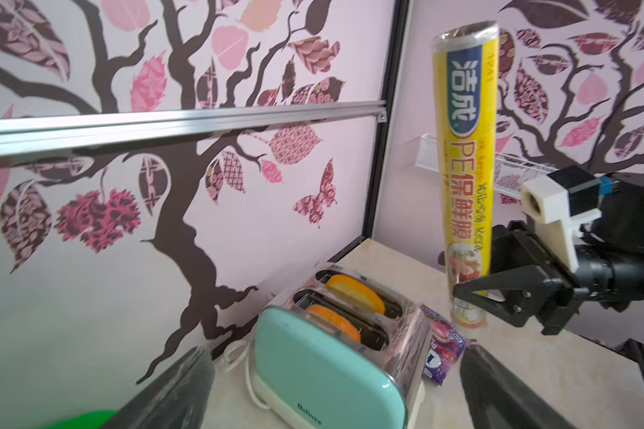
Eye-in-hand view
[INFO] jaw tips to the yellow plastic wrap roll located at (467, 181) forward along the gripper's axis: 0.138 m.
[INFO] the yellow plastic wrap roll located at (467, 181) alignment move from the tool axis: 0.107 m to the right, 0.012 m up.
[INFO] Cam view up-or-down from the gripper axis for the mint toaster located at (329, 378): Down.
